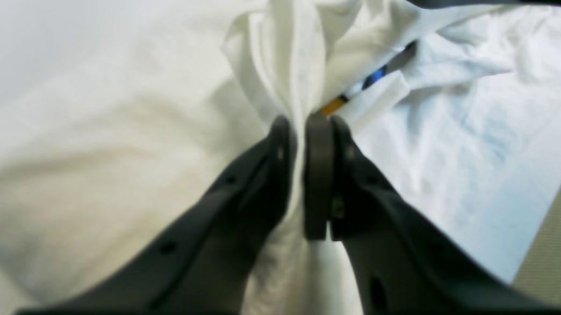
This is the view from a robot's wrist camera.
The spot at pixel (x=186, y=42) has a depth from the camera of 0.163 meters.
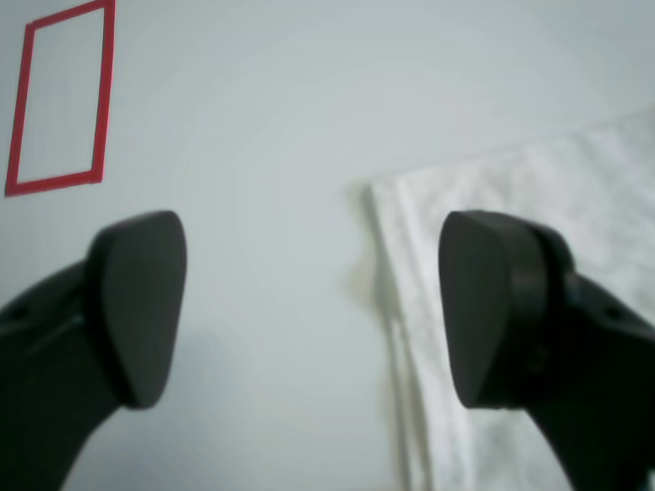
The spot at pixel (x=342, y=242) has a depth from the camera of 0.254 meters.
